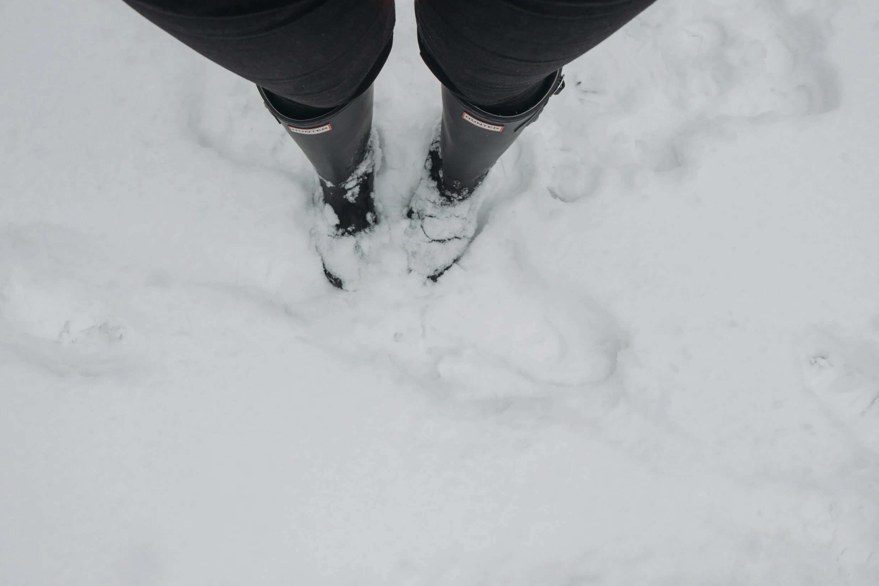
- Give the depth of the black rubber boot at (338, 157) relative to the camera. Give it in cm.
- 80.6 centimetres.
